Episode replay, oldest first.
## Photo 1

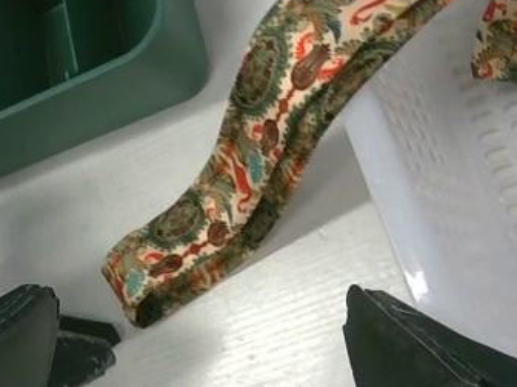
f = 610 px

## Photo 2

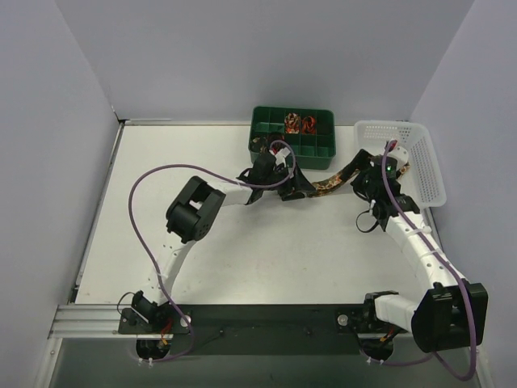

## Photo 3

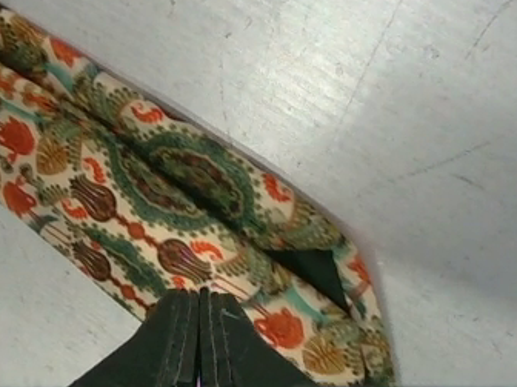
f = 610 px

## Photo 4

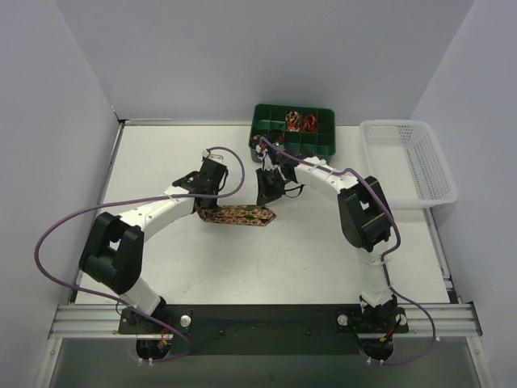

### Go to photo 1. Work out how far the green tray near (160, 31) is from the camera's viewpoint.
29.4 cm, roughly.

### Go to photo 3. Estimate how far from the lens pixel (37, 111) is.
Roughly 19.0 cm.

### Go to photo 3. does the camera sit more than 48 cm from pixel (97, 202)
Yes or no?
No

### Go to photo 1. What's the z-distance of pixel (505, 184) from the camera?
About 30.6 cm from the camera.

